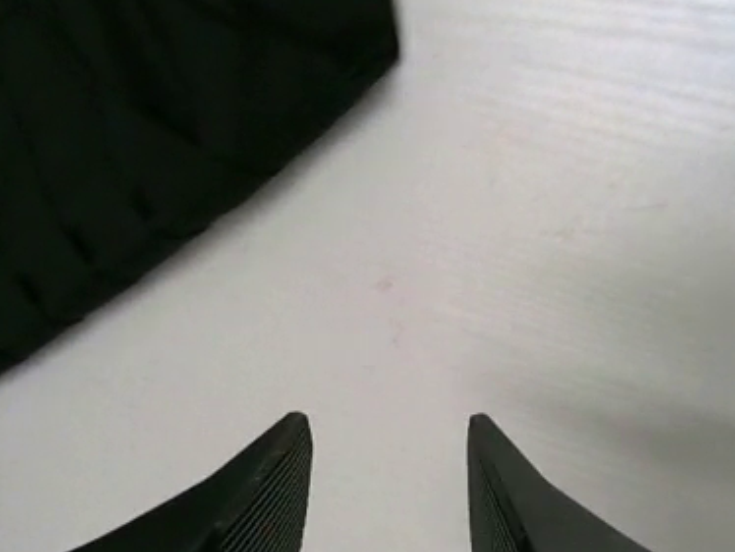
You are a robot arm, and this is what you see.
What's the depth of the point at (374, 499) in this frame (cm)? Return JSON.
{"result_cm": 31.4}
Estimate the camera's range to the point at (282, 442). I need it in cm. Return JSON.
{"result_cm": 12.9}
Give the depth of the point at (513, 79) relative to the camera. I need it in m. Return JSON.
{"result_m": 0.257}
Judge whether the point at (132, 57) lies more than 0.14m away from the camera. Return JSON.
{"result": true}
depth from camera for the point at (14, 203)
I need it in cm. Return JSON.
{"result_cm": 36.2}
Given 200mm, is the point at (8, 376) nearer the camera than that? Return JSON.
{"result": false}
